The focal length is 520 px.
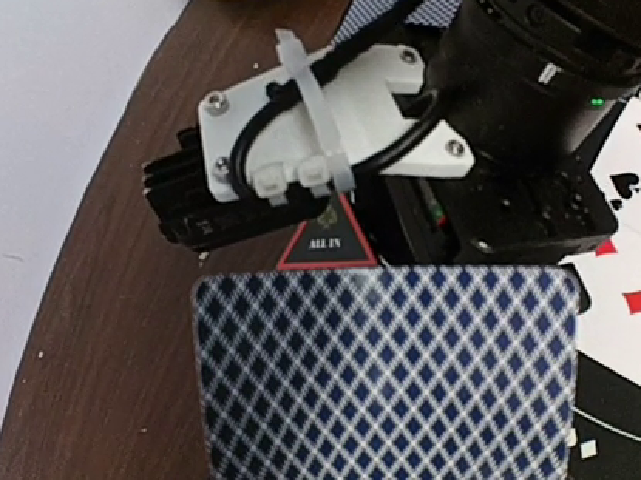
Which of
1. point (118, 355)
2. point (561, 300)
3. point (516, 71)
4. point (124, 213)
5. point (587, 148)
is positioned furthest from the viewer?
point (124, 213)

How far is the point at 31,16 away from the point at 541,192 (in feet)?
1.292

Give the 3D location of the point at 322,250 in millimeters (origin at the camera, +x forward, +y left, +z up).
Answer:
(273, -1, -6)

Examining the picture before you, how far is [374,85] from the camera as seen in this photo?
5.94 inches

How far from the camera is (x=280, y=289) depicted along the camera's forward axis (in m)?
0.072

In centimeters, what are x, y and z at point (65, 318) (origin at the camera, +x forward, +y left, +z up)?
(40.4, 21.7, -6.7)

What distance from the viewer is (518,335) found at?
0.067 metres

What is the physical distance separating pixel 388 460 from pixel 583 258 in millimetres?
176

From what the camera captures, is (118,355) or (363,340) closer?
(363,340)

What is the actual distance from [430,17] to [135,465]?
1.136ft

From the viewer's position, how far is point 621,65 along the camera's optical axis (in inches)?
4.41

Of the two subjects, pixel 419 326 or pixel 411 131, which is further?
pixel 411 131

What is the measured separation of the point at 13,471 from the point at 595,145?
1.754 feet

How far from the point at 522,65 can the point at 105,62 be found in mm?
391

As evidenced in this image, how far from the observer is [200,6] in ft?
1.386

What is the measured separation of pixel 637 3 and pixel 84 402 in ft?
1.367

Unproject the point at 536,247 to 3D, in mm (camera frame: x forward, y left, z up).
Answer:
(141, -62, -3)

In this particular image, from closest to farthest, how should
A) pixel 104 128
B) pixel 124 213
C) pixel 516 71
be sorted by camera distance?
pixel 516 71 → pixel 124 213 → pixel 104 128

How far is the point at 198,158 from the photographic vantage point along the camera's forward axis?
146 millimetres

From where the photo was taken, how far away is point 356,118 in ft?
0.474

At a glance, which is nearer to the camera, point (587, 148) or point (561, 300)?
point (561, 300)

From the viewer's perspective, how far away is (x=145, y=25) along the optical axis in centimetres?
42.3

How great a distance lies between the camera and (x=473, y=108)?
14.0cm
